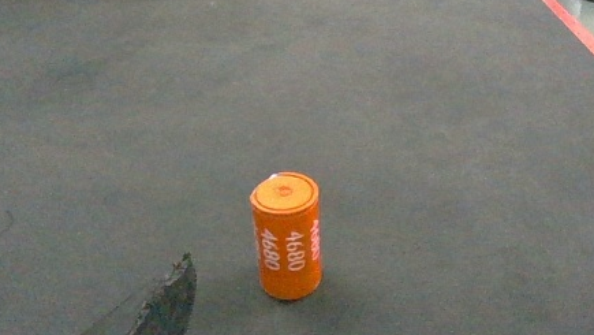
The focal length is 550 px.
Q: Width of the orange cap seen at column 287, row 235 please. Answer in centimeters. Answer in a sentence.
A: The span of the orange cap seen at column 287, row 235 from edge to edge is 4 centimeters.
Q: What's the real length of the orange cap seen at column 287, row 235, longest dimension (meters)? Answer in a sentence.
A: The longest measurement of the orange cap seen at column 287, row 235 is around 0.09 meters.
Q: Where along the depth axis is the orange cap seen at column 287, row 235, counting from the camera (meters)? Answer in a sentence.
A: The orange cap seen at column 287, row 235 sits 0.35 meters from the camera.
